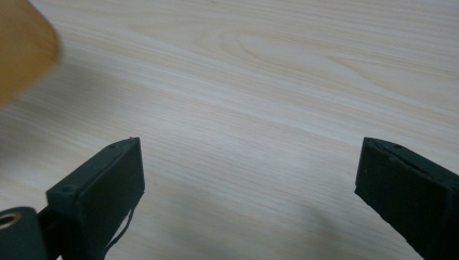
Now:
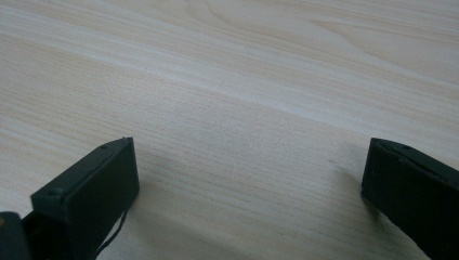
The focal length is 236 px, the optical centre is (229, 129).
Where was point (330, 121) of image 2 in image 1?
[346, 140]
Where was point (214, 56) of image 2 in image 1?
[246, 85]
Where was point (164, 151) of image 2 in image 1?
[208, 161]
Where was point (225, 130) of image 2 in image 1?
[258, 145]
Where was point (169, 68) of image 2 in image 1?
[209, 94]
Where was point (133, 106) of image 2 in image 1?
[181, 124]
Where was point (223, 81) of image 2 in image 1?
[255, 106]
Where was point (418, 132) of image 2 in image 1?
[422, 151]
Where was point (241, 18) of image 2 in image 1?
[267, 54]
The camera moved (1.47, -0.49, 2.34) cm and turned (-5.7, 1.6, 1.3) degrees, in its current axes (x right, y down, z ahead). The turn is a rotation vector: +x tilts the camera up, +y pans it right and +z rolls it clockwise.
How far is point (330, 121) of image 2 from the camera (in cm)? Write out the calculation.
Match in image 1: (346, 140)
Lens distortion: small
With the camera's turn undone = (346, 140) rotated by (5.7, -1.6, -1.3) degrees = (338, 114)
Disparity in x = 338 − 330 = 8 px, too small to triangulate
Depth by eye ≈ 11.3 cm
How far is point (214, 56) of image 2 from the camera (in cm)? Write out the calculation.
Match in image 1: (246, 85)
Lens distortion: small
With the camera's turn undone = (246, 85) rotated by (5.7, -1.6, -1.3) degrees = (238, 60)
Disparity in x = 238 − 214 = 24 px
Pixels from centre = 238 − 229 = 9 px
Depth = (focal length × move right − pixels from centre × move ahead) ÷ disparity = (236 × 1.47 − 9 × 2.34) ÷ 24 = (346.92 − 21.06) ÷ 24 = 325.86 ÷ 24 = 13.6 cm
